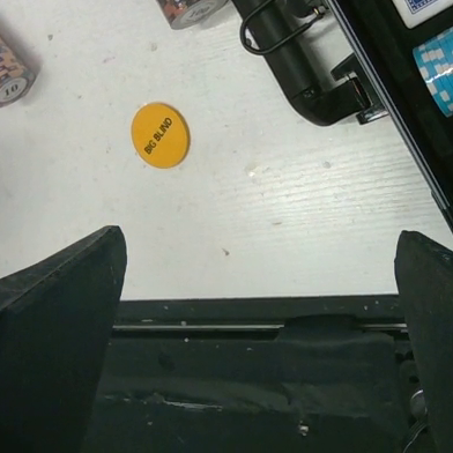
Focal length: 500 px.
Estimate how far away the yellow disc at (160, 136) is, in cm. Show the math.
True size ≈ 4.7 cm
Edges: (160, 103), (160, 166)
Apparent size = 166 − 103 = 63 px
Distance from the camera = focal length × true size / apparent size = 500 × 4.7 / 63 = 37.3 cm
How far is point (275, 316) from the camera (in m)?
0.38
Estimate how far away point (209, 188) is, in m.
0.36
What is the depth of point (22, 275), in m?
0.10
